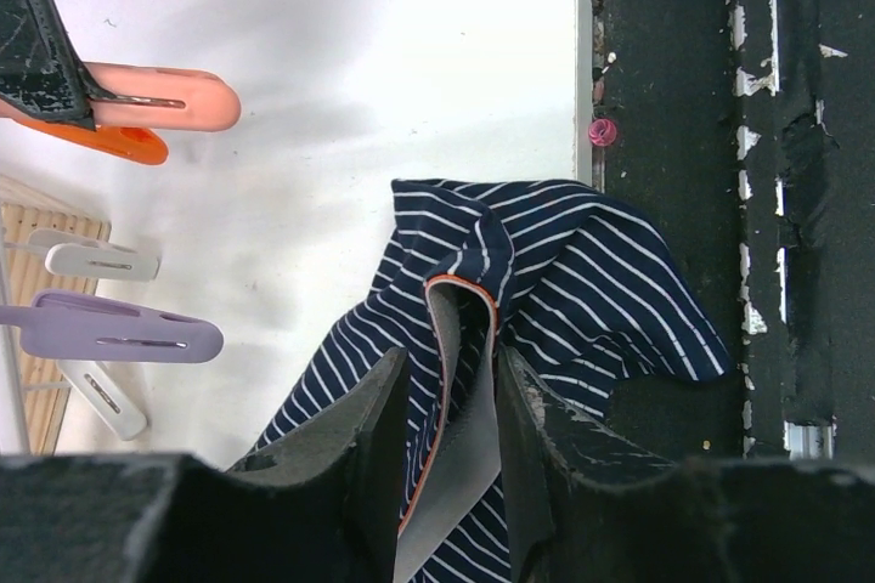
- the white clip @ <77, 255> L/R of the jaws: Left.
- the white clip @ <77, 255> forward offset from the fingertips along the tool axis: 8.4 cm.
